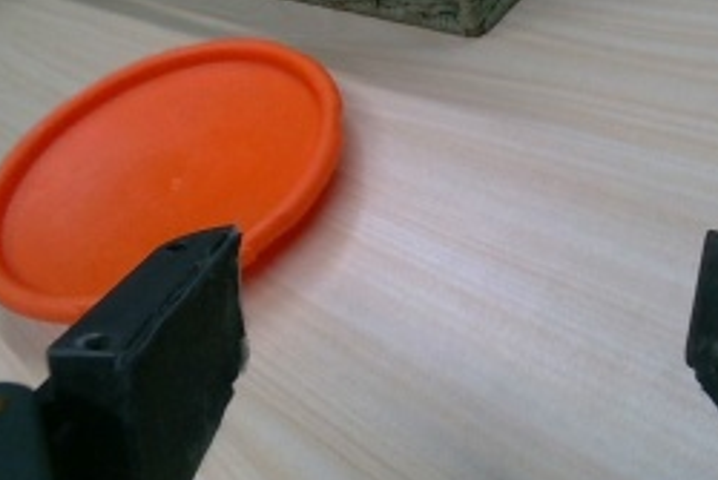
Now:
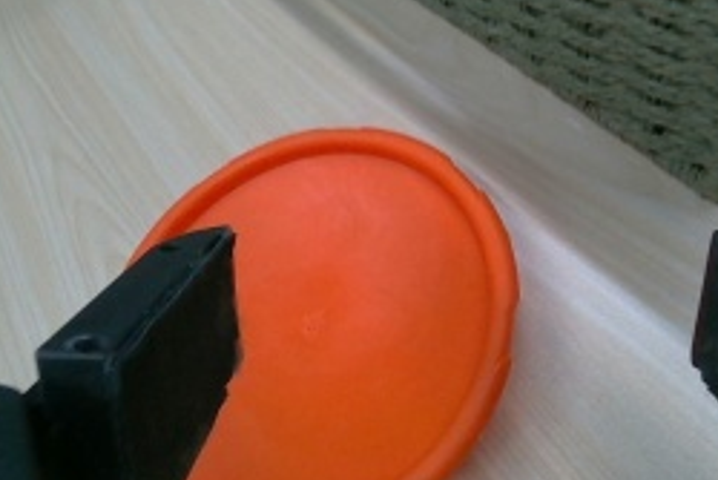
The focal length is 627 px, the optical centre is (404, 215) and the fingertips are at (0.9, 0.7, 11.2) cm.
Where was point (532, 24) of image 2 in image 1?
out of view
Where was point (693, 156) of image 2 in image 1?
[448, 1]
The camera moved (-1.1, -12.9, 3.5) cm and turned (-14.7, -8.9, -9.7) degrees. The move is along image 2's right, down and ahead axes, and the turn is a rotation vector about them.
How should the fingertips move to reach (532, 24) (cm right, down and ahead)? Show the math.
In image 1: out of view, so can't triangulate
Estimated depth ≈ 21.8 cm
Right of the camera = (x − centre x) × depth / focal length = (532 − 404) × 21.8 / 627 = 4.5 cm
Down from the camera = (y − centre y) × depth / focal length = (24 − 215) × 21.8 / 627 = -6.6 cm
From the fingertips = (right, down, depth) − fingertips = (4.5, -6.6, 21.8) − (0.9, 0.7, 11.2) = (3.6, -7.3, 10.6) cm
Between the fingers? no
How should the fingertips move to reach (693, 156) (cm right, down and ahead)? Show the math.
In image 1: (448, 1)
Lens distortion: small
Without the rotation = (448, 1) rotated by (14.7, 8.9, 9.7) degrees = (618, -188)
Shift in y = -188 − 156 = -344 px
Pixels from centre = -188 − 215 = -403 px
Depth = (focal length × move down − pixels from centre × move ahead) / shift = (627 × (-12.9) − (-403) × 3.5) / (-344) = (-8088.3 − (-1410.5)) / (-344) = -6677.8 / (-344) = 19.4 cm
Right of the camera = (x − centre x) × depth / focal length = (693 − 404) × 19.4 / 627 = 8.9 cm
Down from the camera = (y − centre y) × depth / focal length = (156 − 215) × 19.4 / 627 = -1.8 cm
From the fingertips = (right, down, depth) − fingertips = (8.9, -1.8, 19.4) − (0.9, 0.7, 11.2) = (8.0, -2.5, 8.2) cm
Between the fingers? no
